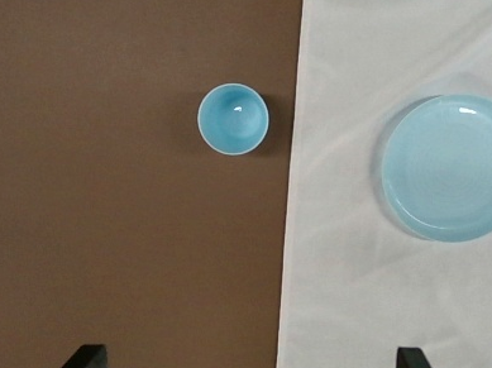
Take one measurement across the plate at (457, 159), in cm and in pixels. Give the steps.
Physical size ≈ 18.2 cm
Opposite edges: (455, 95), (455, 240)
Size in pixels = 240 - 95 = 145 px
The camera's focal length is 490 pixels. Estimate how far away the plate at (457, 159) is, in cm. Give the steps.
Distance = focal length · physical size / size in pixels = 490 · 18.2 / 145 = 61.5 cm
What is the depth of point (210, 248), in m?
0.636
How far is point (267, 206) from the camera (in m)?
0.627
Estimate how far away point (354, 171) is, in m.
0.616
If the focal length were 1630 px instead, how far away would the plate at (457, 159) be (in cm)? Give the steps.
Distance = focal length · physical size / size in pixels = 1630 · 18.2 / 145 = 204.6 cm
